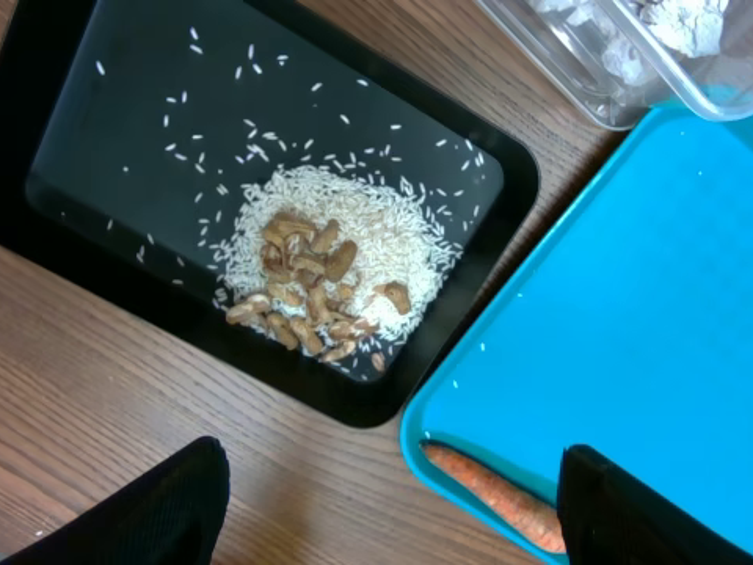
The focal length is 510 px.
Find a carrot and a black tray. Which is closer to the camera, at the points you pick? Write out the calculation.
Carrot: at (527, 515), depth ≈ 33.7 cm
Black tray: at (74, 187), depth ≈ 30.4 cm
Compare the depths: 30.4 < 33.7
Closer to the camera: black tray
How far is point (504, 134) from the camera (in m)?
0.297
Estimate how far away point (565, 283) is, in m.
0.319
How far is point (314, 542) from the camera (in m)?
0.371
